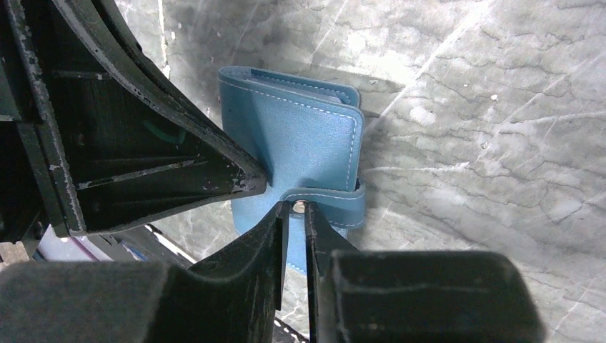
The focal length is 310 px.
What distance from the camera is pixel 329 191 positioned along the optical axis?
5.59 inches

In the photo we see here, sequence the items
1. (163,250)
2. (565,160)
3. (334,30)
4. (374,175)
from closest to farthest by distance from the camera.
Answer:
(565,160) → (334,30) → (374,175) → (163,250)

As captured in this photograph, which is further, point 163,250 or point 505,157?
point 163,250

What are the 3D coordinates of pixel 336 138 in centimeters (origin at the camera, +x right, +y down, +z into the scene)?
(1.2, -1.3, 12.7)

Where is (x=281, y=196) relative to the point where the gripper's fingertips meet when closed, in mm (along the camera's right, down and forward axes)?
(-8, -6, 7)

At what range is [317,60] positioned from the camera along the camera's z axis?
13.7cm

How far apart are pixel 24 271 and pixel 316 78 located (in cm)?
12.5

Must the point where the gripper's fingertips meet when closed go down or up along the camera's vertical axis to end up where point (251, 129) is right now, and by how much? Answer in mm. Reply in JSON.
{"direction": "up", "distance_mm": 38}

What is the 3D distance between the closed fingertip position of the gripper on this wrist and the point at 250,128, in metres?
0.04

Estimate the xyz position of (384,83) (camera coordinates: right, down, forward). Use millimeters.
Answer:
(31, -35, 126)

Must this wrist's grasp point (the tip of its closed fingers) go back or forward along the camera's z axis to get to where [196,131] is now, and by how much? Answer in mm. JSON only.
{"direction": "back", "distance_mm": 26}

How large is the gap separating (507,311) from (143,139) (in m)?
0.13

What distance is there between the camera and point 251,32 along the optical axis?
0.15 meters

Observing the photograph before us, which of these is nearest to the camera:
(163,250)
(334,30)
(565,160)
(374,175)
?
(565,160)

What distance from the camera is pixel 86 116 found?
107 mm

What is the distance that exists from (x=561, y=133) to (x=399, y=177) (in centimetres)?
6.0

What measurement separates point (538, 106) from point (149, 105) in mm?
133

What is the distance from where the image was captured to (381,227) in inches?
6.30

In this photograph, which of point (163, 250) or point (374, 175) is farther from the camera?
point (163, 250)

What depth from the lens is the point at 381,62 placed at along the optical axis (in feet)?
0.41

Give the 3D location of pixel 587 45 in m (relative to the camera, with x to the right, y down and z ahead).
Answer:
(0.082, -0.037, 0.091)

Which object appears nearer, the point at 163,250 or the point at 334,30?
the point at 334,30

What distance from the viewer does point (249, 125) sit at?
0.493ft

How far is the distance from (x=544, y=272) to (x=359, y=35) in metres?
0.12

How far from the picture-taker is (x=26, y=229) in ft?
0.33

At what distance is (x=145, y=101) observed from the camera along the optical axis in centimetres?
10.6

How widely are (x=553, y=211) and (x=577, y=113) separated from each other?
0.04 meters
